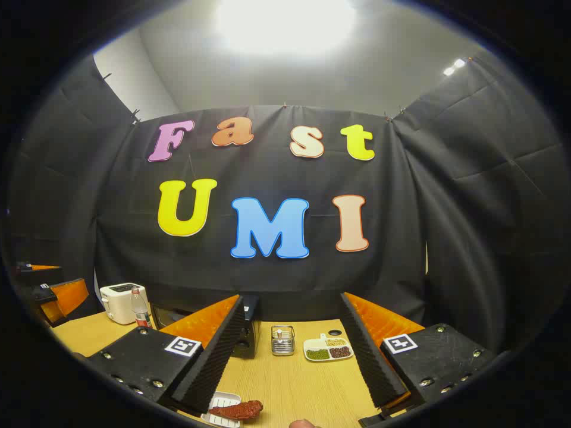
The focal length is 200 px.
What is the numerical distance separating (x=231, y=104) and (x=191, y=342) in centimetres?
247.0

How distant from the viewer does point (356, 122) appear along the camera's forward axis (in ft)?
3.22

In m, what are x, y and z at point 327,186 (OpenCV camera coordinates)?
(0.194, -0.143, 0.864)

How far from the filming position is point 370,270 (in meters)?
0.77

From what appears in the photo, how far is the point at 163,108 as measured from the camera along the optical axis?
1521 mm

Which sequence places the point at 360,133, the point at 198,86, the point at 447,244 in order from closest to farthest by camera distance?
the point at 447,244 < the point at 360,133 < the point at 198,86

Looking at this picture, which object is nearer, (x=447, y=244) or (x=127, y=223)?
(x=447, y=244)

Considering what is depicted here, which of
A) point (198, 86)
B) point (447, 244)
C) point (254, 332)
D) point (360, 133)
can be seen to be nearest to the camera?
point (254, 332)

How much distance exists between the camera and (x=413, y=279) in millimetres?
699

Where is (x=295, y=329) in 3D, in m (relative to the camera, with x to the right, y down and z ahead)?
(0.041, 0.533, 0.649)

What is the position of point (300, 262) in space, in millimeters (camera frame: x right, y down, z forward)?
(62, 233, 785)

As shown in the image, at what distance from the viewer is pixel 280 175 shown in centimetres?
87.3

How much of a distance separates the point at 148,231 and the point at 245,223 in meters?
0.53

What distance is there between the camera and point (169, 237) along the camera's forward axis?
0.79 metres

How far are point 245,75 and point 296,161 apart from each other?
5.197 ft

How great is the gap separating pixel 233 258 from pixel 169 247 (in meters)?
0.34

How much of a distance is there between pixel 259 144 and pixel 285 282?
75.8 centimetres

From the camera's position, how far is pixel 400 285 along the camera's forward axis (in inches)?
28.16

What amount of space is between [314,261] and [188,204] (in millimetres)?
654

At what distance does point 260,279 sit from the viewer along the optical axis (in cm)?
76.6

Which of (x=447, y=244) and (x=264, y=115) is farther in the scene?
(x=264, y=115)

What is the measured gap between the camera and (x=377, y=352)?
0.204ft

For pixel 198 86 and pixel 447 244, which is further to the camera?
pixel 198 86
